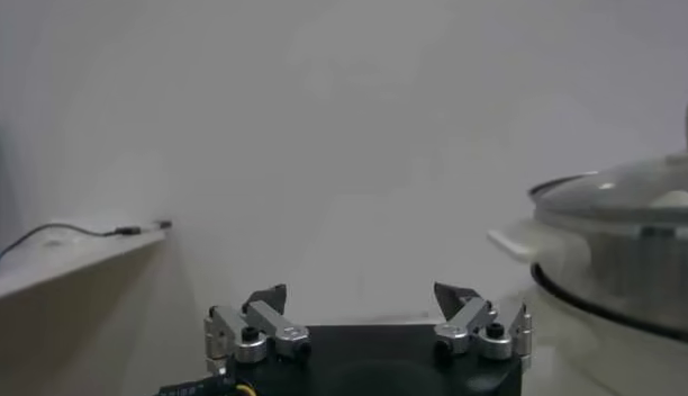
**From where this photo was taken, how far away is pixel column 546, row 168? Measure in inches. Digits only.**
23.5

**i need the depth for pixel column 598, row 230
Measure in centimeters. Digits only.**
23.0

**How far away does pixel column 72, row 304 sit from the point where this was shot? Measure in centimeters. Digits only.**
62.7

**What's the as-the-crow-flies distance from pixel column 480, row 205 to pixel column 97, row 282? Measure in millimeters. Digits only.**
661

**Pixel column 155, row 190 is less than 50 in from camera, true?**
yes

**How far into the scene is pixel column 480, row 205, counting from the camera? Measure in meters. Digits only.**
0.605

